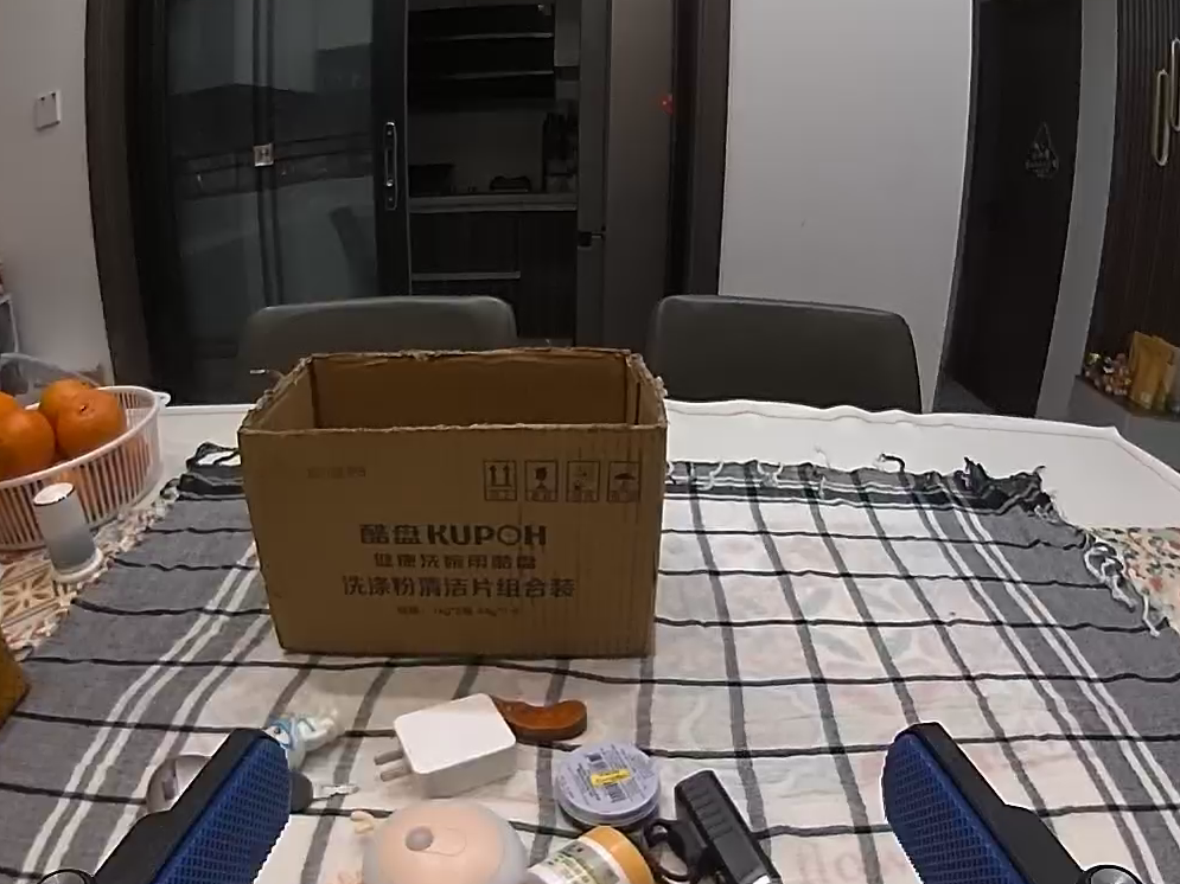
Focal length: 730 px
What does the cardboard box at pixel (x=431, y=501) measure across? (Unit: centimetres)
22.3

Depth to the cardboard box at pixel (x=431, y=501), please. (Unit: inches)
14.7

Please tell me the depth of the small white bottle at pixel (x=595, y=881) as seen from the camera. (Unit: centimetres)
25.8

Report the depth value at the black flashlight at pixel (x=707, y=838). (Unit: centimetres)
29.2

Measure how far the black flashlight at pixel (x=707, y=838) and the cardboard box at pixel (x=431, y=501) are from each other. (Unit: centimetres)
21.3

